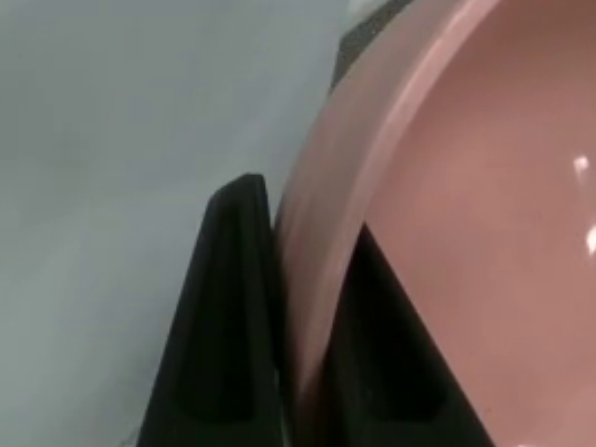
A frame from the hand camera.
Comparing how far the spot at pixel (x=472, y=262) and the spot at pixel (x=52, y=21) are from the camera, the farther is the spot at pixel (x=52, y=21).
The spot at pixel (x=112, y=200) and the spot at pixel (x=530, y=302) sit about 17.1 centimetres from each other.
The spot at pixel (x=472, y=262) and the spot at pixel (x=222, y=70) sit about 15.4 centimetres from each other.
